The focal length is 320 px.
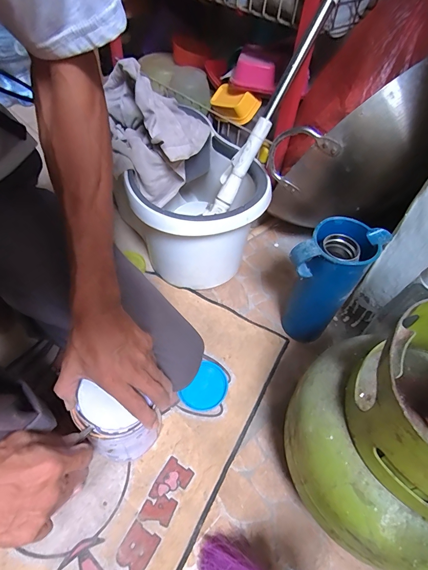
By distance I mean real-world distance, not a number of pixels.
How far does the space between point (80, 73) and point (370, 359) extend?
419 millimetres

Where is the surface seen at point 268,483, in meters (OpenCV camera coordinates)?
(0.078, 0.283, 0.461)

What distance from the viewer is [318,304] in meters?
0.52

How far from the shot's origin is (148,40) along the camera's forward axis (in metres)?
0.99

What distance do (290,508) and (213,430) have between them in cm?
14.5

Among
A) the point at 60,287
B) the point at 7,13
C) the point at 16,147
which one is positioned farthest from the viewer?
the point at 16,147

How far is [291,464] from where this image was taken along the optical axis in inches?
15.81

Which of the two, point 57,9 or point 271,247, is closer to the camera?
point 57,9

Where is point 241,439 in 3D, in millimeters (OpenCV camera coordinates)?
(42, 235, 490)

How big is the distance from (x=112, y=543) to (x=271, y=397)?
292 mm

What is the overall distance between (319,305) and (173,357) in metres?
0.25

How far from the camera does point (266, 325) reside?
622mm

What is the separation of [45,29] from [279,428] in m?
0.55

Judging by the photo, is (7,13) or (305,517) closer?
(7,13)

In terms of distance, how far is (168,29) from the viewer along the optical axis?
3.048ft

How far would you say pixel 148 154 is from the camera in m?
0.59

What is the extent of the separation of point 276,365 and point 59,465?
379mm

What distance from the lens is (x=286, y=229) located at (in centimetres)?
80.0

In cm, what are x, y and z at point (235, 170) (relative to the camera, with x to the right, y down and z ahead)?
(3.9, -21.1, 59.6)

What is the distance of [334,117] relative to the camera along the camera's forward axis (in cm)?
55.6

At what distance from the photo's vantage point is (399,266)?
51.2cm

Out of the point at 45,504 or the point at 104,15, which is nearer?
the point at 104,15

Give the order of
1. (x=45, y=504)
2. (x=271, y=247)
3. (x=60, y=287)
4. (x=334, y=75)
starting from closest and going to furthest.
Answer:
(x=45, y=504) < (x=60, y=287) < (x=334, y=75) < (x=271, y=247)
